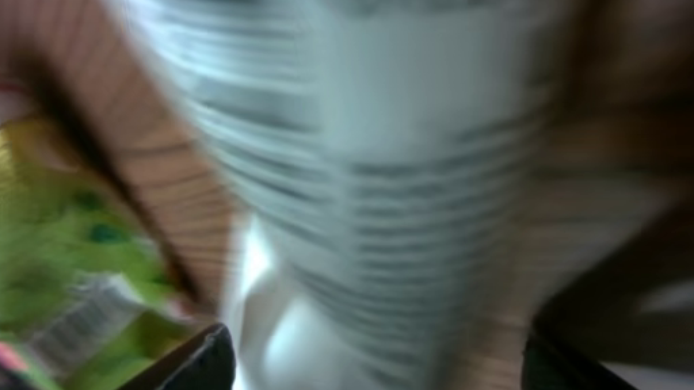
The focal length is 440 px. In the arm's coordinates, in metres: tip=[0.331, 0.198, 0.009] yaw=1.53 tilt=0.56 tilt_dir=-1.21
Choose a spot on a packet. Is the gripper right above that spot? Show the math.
Packet: pixel (69, 304)
Spot straight below the gripper: (404, 307)
Gap right in the image: about -0.122 m
Gap up in the image: about -0.047 m
Image right, in the arm's axes = (cos(yaw), sin(yaw)) = (cos(1.53), sin(1.53)) = (0.041, 0.999)
Image up, in the arm's axes = (-sin(yaw), cos(yaw)) = (-0.999, 0.041)
Move = gap right * image right + gap up * image up = -0.122 * (0.041, 0.999) + (-0.047) * (-0.999, 0.041) = (0.042, -0.124) m
Goal = tip + move = (0.331, 0.198) + (0.042, -0.124) = (0.373, 0.074) m
Length of the move = sqrt(0.042^2 + (-0.124)^2) = 0.131 m
Lined up (within 0.02 m)? 0.131 >= 0.02, so no
